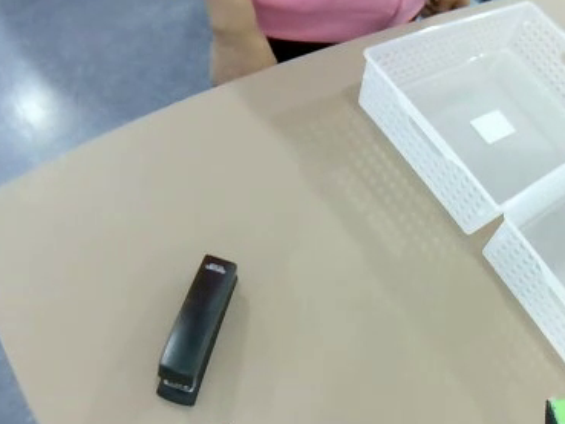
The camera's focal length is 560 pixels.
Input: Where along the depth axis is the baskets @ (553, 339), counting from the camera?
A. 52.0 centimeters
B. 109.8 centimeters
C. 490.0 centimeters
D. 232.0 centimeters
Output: A. 52.0 centimeters
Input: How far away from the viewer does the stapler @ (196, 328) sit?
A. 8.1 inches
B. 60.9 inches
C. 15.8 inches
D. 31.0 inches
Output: C. 15.8 inches
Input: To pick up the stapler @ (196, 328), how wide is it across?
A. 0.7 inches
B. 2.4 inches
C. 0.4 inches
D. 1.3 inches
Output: D. 1.3 inches
